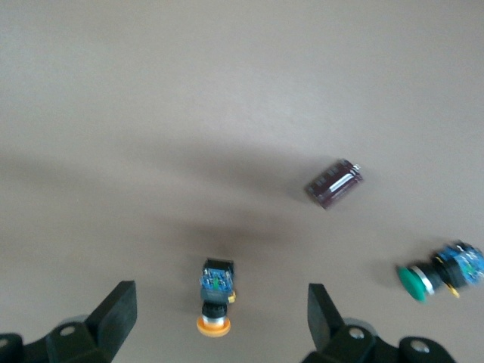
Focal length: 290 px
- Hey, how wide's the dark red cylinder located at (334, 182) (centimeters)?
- roughly 3.1 cm
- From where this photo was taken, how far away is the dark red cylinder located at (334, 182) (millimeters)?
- roughly 299 mm
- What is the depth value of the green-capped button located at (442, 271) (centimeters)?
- roughly 30.8 cm
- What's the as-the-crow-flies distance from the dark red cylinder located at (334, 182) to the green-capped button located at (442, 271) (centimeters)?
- roughly 15.1 cm
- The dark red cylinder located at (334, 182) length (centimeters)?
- roughly 5.7 cm
